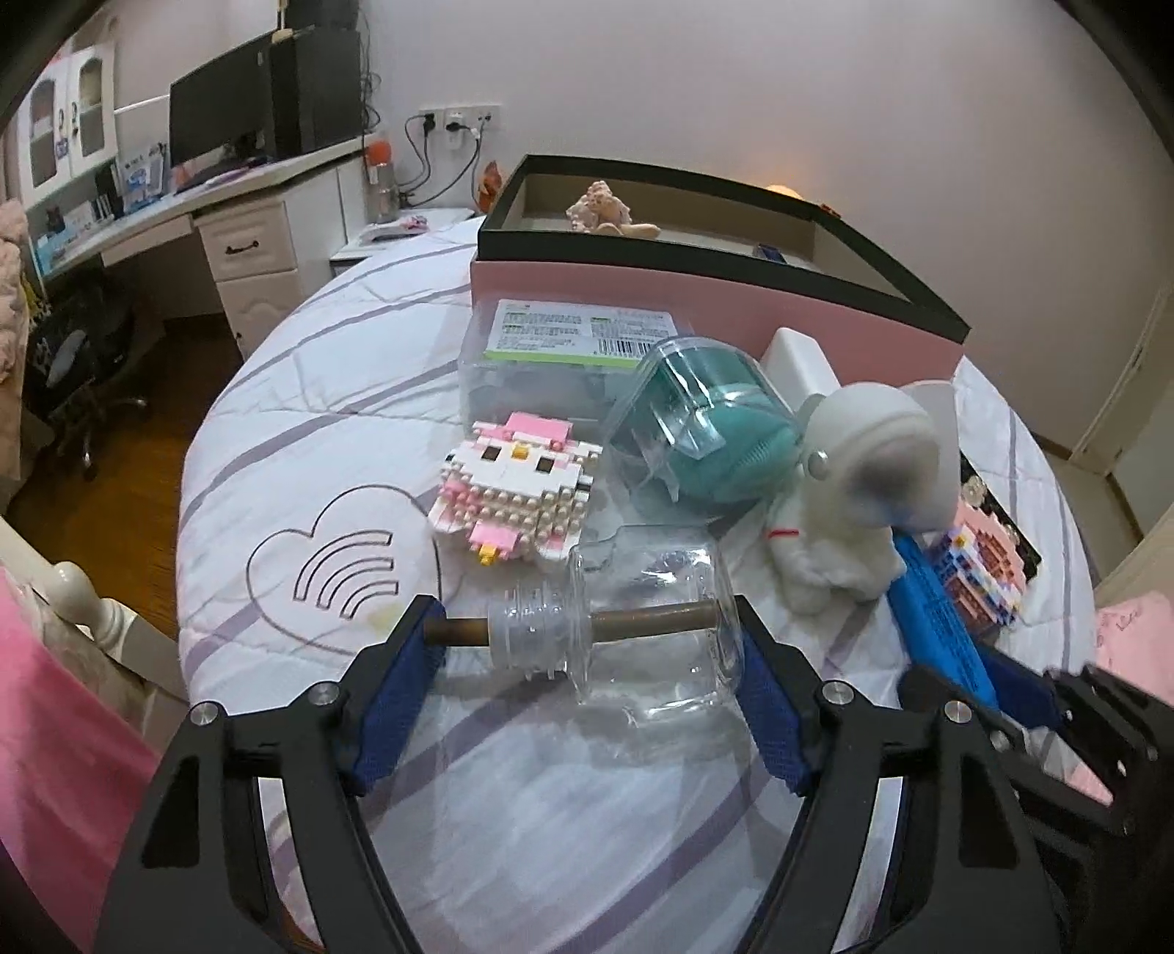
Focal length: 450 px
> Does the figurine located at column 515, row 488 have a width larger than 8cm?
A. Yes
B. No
B.
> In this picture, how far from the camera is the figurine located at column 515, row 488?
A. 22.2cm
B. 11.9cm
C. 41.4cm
B.
